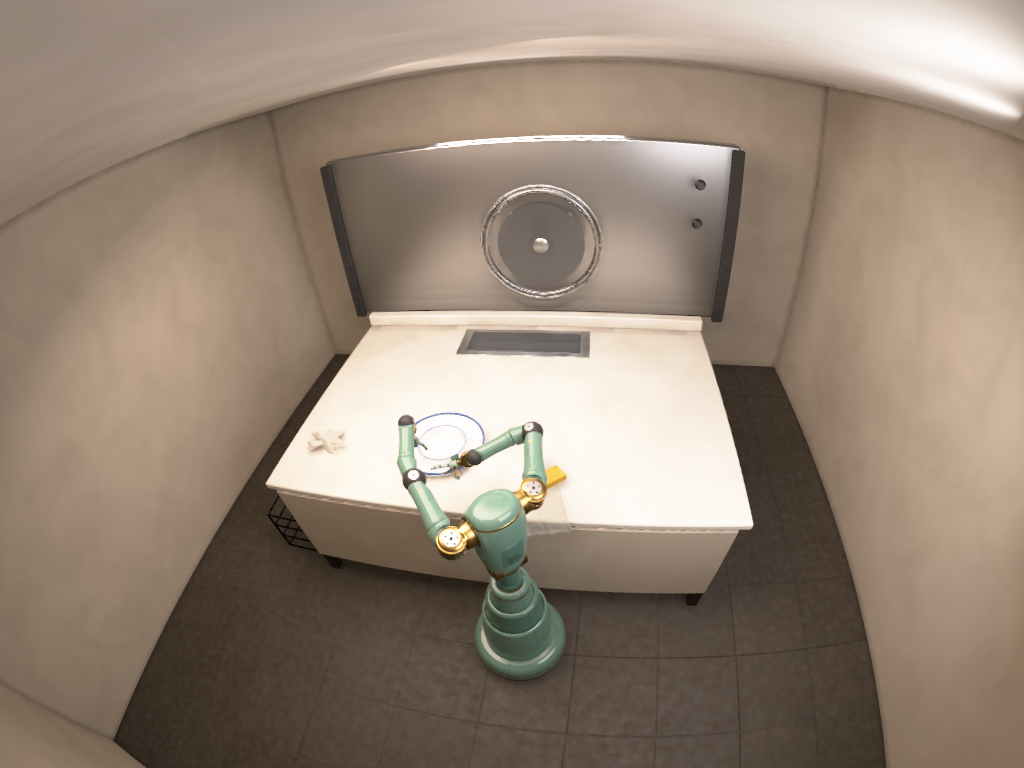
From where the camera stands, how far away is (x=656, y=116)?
2773 millimetres

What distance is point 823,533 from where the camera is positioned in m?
2.461

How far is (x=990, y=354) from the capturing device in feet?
3.863

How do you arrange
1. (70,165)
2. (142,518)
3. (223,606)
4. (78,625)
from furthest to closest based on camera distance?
1. (223,606)
2. (142,518)
3. (78,625)
4. (70,165)

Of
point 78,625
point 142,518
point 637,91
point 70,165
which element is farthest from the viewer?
point 637,91

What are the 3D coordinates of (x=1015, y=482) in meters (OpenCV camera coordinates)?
(2.006, 0.392, 0.974)

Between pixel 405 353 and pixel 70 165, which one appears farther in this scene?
pixel 405 353

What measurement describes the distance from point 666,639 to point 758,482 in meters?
1.381

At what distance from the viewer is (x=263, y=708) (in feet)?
6.071

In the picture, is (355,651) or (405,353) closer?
(355,651)

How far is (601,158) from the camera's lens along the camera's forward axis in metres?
2.456

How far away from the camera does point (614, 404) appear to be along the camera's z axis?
7.811 ft

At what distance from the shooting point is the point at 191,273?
2579 millimetres

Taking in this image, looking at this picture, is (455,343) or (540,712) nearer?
(540,712)

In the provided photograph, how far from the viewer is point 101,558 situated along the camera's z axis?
1.787 metres

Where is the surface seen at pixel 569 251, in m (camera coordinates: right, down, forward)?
(0.366, -0.843, 2.801)

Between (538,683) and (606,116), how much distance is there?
11.876ft

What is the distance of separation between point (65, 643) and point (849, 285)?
17.719ft

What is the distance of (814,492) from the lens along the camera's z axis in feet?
8.964

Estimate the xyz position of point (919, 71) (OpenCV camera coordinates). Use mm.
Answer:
(833, -639, 499)

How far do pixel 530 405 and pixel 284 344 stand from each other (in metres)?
2.576

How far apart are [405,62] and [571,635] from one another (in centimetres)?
284.4

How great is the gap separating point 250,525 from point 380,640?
4.712 feet
